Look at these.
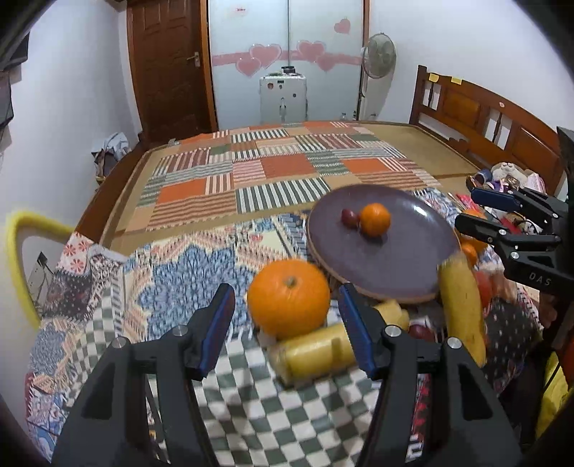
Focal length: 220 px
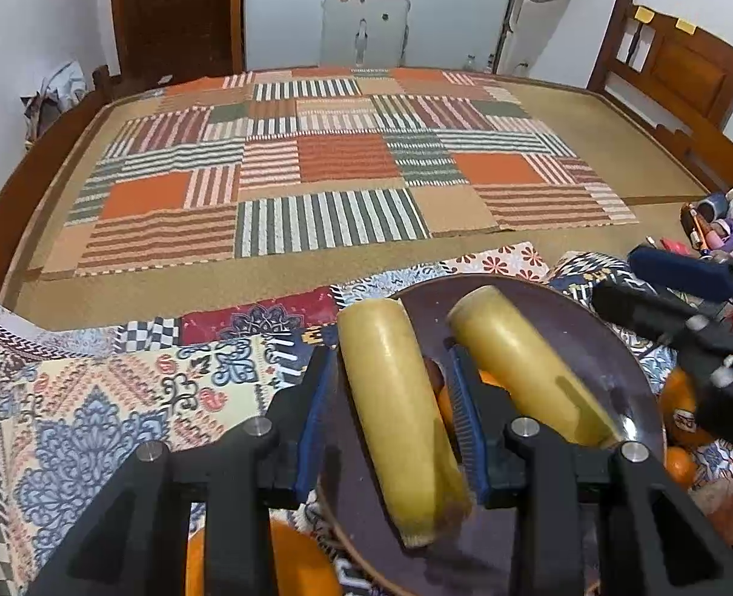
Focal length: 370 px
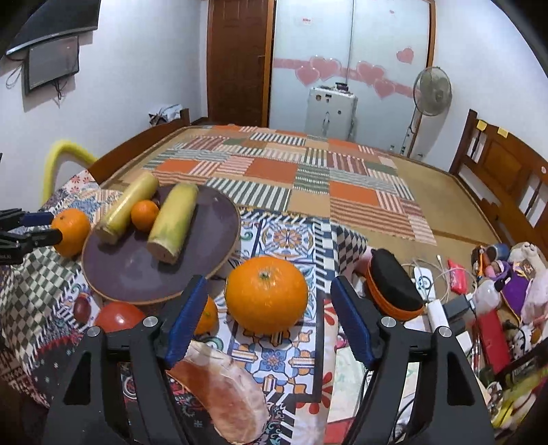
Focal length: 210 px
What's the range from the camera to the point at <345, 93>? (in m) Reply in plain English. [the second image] The camera is separated from the point at <345, 93> by 0.873 m.
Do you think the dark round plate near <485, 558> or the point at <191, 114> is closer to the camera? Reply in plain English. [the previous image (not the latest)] When the dark round plate near <485, 558> and the point at <191, 114> are compared by distance to the camera, the closer is the dark round plate near <485, 558>.
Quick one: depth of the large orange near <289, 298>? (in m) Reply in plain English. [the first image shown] By my estimate, the large orange near <289, 298> is 0.151 m from the camera.
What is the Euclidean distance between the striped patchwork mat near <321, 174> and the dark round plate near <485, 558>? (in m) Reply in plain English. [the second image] The 3D distance between the striped patchwork mat near <321, 174> and the dark round plate near <485, 558> comes to 0.619 m.
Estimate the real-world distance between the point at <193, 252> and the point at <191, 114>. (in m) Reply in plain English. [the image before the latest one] The direct distance between the point at <193, 252> and the point at <191, 114> works out to 0.510 m.
